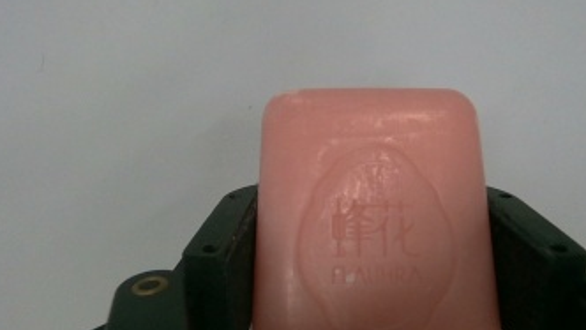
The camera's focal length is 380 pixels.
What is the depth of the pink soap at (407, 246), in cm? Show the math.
Actual size ≈ 4.9 cm
Edge pixels: (258, 246), (489, 246)
Size in the image = 489 − 258 = 231 px
Distance from the camera = focal length × actual size / size in the image = 380 × 4.9 / 231 = 8.1 cm
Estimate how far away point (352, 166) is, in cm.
8.2
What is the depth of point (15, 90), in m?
0.139
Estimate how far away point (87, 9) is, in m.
0.149
